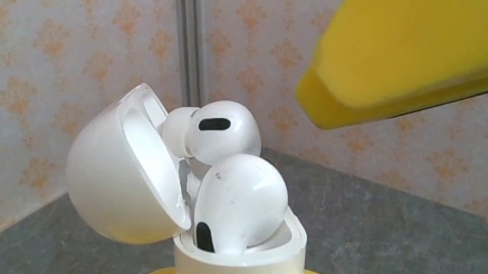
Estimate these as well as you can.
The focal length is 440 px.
Operator: Which way, left or right in the image, would the earbud near (x=241, y=203) be shoved if the lid were pushed straight into it?
Robot: right
Operator: Which way in the image would the lid need to slide to cover the earbud near (x=241, y=203), right or left?
Robot: right
